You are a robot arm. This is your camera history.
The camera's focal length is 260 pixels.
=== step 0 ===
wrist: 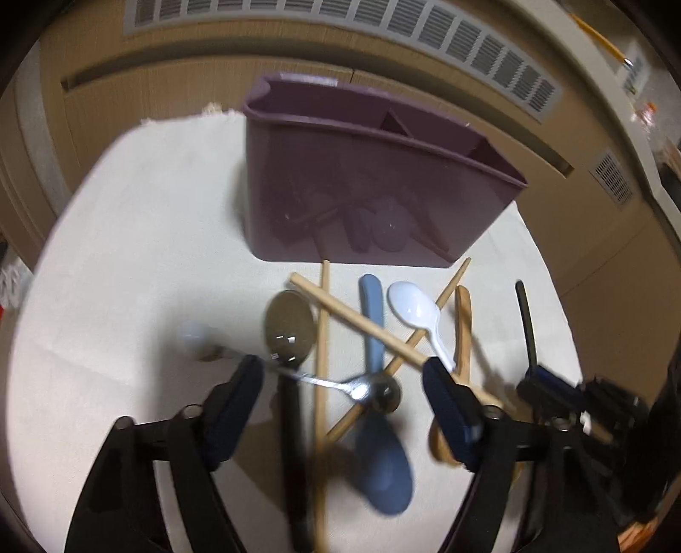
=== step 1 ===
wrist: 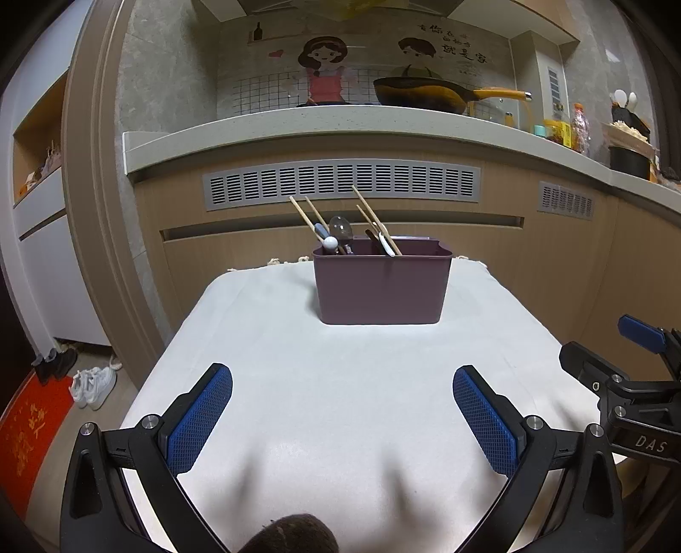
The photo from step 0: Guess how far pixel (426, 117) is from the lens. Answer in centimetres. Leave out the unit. 15.9
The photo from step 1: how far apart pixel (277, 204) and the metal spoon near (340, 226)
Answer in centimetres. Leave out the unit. 18.6
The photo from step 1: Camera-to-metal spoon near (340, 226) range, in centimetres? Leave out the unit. 38.3
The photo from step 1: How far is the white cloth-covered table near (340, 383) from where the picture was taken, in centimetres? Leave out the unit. 27.3
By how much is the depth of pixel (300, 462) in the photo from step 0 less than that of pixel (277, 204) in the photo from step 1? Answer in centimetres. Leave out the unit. 38.2
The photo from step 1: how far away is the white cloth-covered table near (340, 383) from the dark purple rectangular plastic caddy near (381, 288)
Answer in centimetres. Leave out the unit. 13.5
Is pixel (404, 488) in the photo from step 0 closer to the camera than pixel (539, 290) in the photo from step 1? Yes
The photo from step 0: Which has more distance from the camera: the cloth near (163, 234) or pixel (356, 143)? cloth near (163, 234)
